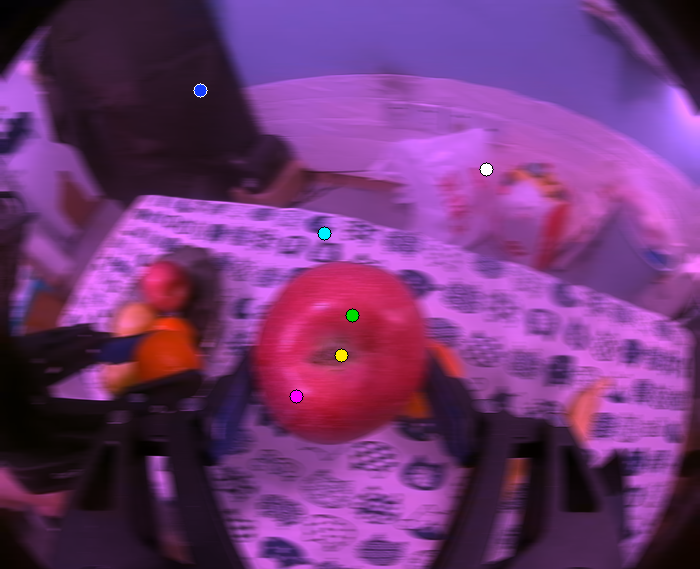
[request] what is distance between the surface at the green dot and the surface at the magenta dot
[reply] Around 3 cm
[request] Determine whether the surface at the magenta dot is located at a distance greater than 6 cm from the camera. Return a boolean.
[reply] True
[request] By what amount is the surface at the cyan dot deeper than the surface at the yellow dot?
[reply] Around 24 cm
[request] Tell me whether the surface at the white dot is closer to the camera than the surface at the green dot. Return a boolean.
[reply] False
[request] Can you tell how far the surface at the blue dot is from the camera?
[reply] Around 60 cm
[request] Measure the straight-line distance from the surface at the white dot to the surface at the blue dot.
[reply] Around 87 cm
